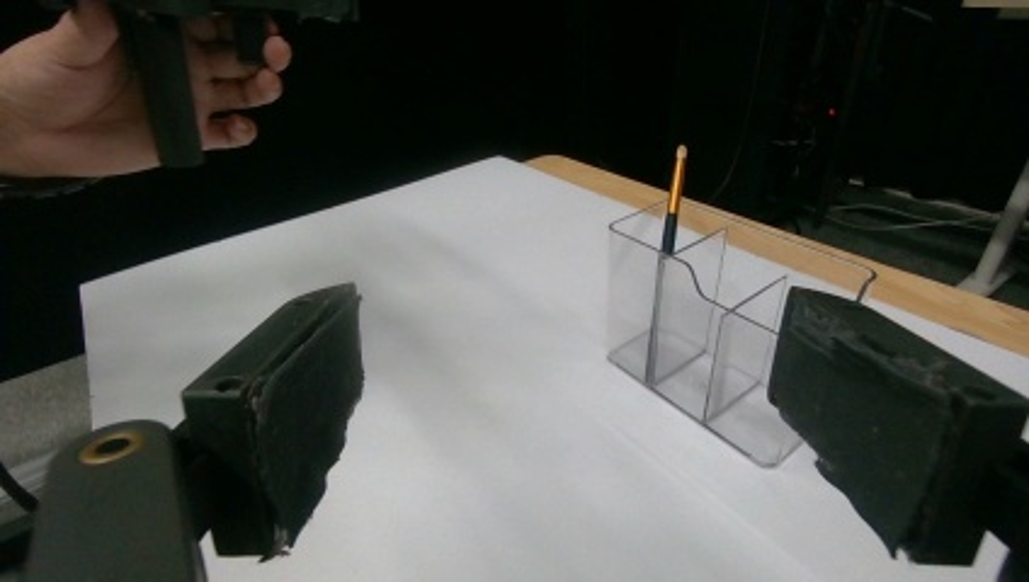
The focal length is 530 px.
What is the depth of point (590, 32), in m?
1.580
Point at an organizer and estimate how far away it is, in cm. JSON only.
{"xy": [695, 297], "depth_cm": 27.5}
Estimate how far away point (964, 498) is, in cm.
6.0
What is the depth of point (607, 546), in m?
0.253
